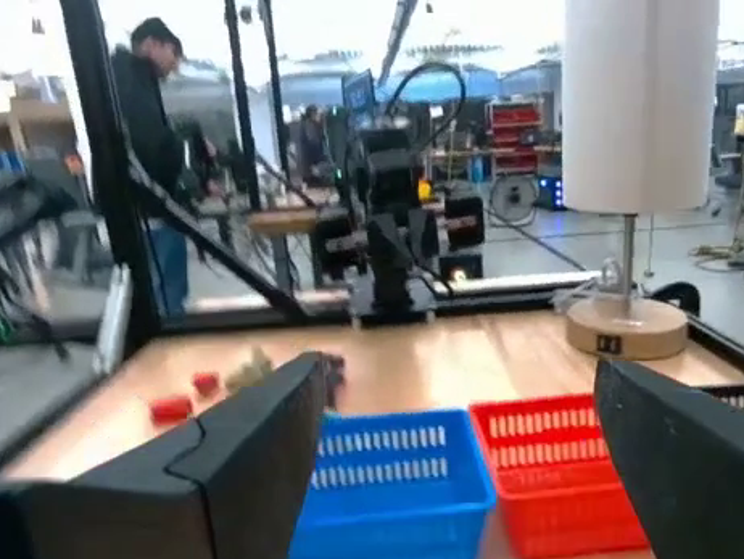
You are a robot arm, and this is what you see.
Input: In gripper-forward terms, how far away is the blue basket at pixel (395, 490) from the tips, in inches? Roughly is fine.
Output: About 9 inches, forward only.
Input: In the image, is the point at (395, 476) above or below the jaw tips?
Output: The point at (395, 476) appears below the jaw tips in the image.
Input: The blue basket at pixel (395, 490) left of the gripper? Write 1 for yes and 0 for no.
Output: 1
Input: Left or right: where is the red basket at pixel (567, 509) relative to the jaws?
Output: The answer is right.
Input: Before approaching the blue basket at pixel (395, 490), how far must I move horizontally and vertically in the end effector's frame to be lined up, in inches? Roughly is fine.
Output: The gripper should go 1 inch to the left and 9 inches down.
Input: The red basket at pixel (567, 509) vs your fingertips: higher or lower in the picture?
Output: The red basket at pixel (567, 509) is lower in the picture.
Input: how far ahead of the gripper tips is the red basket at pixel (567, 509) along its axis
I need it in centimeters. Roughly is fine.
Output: 14 centimeters ahead.
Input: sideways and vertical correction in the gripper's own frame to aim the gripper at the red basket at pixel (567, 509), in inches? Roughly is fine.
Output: The alignment correction needed for the red basket at pixel (567, 509) in the end effector's frame is 3 inches right and 7 inches down.
